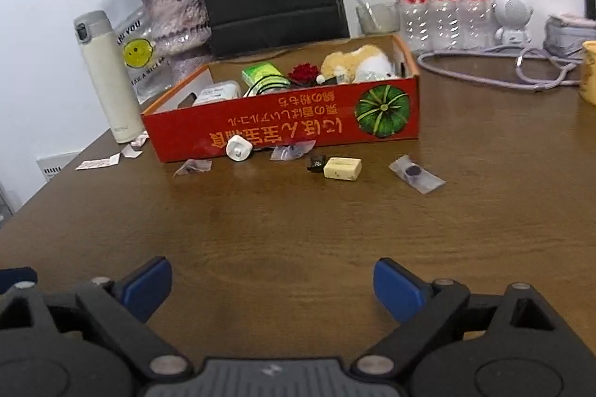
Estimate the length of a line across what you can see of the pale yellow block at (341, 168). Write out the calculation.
Actual span: about 3.4 cm
Endpoints: (324, 167), (360, 170)
Span in pixels = sqrt((360 - 324)^2 + (170 - 167)^2) = 36 px
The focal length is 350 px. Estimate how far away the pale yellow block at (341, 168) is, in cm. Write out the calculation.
Depth = focal length * actual span / span in pixels = 350 * 3.4 / 36 = 33.1 cm
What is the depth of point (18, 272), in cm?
20.6
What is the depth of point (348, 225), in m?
0.27
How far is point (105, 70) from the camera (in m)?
0.50
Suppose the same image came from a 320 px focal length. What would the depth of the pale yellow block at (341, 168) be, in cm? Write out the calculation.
Depth = focal length * actual span / span in pixels = 320 * 3.4 / 36 = 30.2 cm
